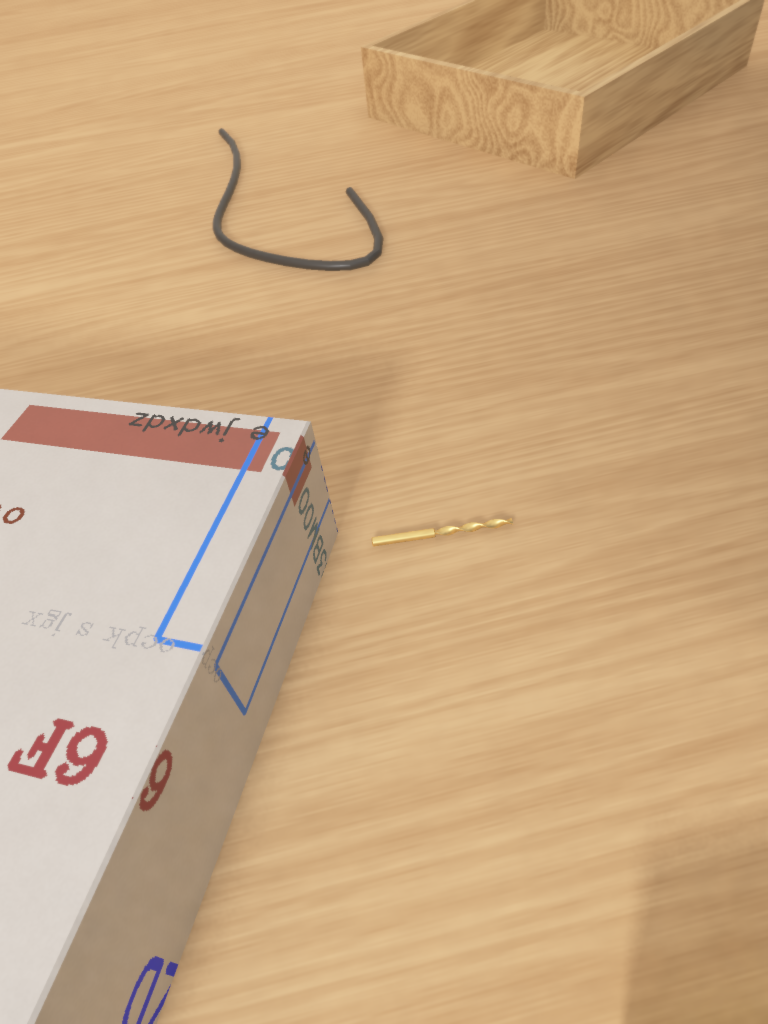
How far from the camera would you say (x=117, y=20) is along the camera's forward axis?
70.2cm

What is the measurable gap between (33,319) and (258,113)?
26.1 centimetres

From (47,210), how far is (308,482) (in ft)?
1.144

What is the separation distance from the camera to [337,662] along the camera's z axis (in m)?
0.206

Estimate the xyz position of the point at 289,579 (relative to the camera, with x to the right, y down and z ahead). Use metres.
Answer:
(-0.028, 0.020, 0.197)

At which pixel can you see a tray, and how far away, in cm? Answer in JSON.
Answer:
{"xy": [558, 58], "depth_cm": 50.0}

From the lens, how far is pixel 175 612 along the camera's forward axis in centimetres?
15.8

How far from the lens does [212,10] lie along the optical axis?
69.0cm

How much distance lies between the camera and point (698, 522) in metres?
0.226

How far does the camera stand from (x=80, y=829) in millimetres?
129

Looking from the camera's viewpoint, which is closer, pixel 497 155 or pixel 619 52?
pixel 497 155

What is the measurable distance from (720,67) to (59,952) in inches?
22.01

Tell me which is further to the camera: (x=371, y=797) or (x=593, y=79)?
(x=593, y=79)

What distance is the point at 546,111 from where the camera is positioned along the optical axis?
0.373m

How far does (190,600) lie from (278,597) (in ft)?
0.114

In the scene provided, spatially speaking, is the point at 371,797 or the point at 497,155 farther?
the point at 497,155

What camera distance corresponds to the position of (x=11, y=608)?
6.44 inches

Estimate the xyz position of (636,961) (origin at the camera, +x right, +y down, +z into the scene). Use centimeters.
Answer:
(5.7, 10.1, 15.1)
